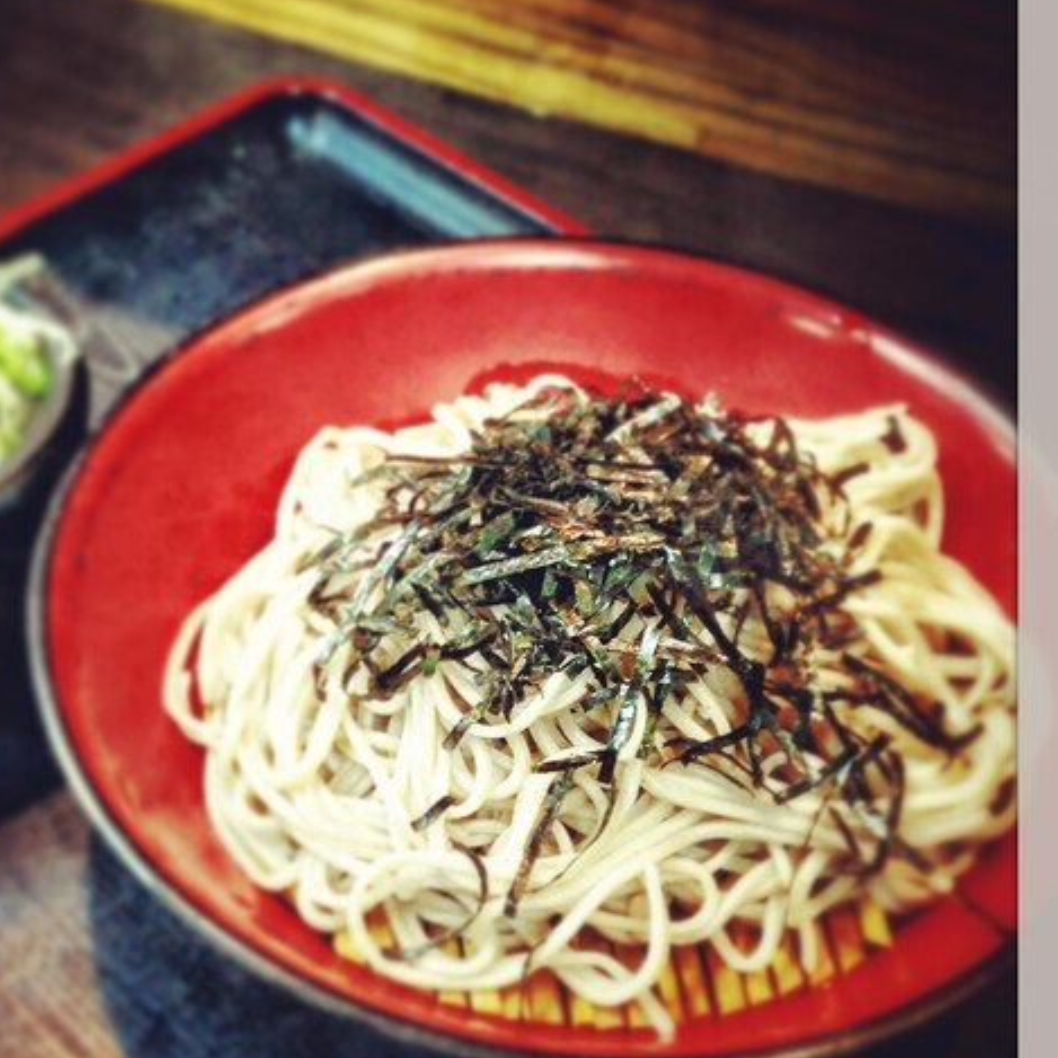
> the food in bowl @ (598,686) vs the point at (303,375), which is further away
point at (303,375)
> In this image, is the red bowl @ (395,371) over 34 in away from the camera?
no
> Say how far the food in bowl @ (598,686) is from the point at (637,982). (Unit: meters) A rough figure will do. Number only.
0.06
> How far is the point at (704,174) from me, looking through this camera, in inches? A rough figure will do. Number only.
20
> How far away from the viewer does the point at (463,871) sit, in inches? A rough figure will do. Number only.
15
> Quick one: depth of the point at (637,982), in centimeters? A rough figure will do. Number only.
37
